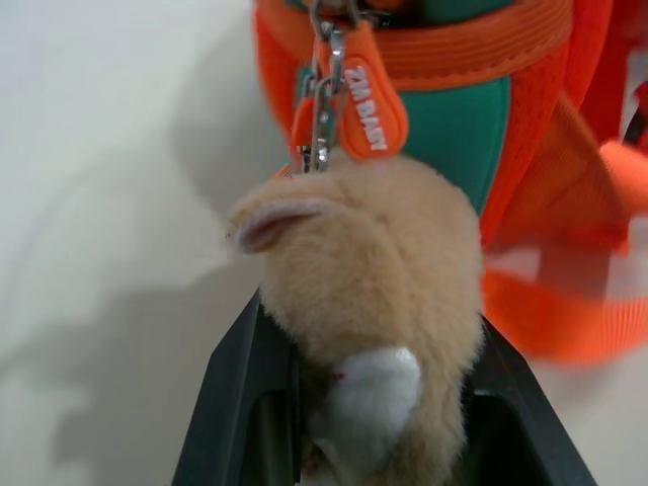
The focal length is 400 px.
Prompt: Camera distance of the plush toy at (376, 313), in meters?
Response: 0.058 meters.

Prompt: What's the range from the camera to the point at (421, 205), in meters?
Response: 0.067 meters.

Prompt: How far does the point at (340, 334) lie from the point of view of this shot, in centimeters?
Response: 6.0 centimeters.

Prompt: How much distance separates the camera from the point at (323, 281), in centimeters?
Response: 6.1 centimeters.

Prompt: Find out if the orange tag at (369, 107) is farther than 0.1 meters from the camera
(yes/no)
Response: No.

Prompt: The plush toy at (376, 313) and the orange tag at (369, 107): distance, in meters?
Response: 0.037 meters.

